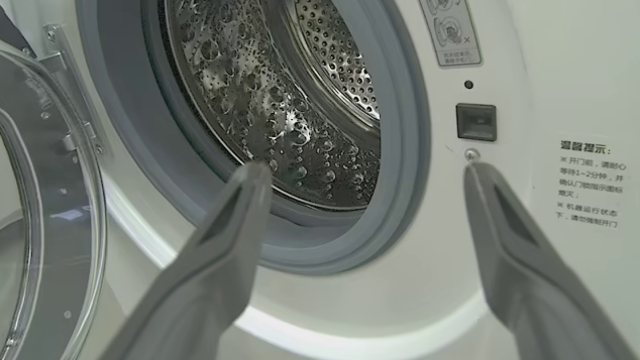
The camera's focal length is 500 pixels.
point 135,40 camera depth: 458 millimetres
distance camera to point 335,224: 391 millimetres
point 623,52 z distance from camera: 189 millimetres
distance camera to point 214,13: 573 millimetres
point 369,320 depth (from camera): 399 millimetres
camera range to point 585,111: 208 millimetres
